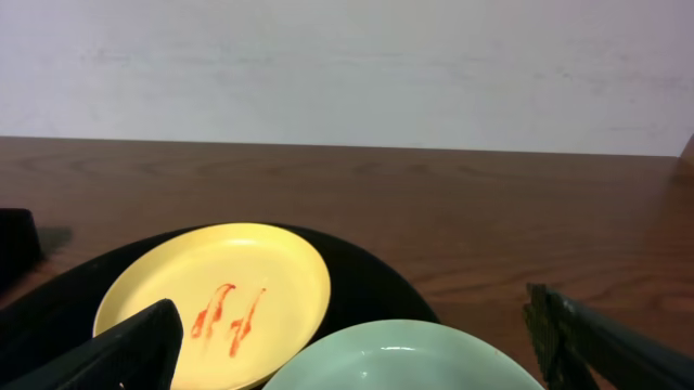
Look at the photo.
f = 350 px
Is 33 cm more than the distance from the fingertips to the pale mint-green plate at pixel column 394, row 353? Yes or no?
yes
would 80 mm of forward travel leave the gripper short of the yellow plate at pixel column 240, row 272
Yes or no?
yes
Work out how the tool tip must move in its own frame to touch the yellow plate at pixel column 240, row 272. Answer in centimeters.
left: 9.9 cm, down: 13.5 cm, forward: 19.9 cm
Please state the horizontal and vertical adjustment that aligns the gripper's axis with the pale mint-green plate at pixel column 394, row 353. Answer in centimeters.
right: 3.6 cm, down: 13.9 cm
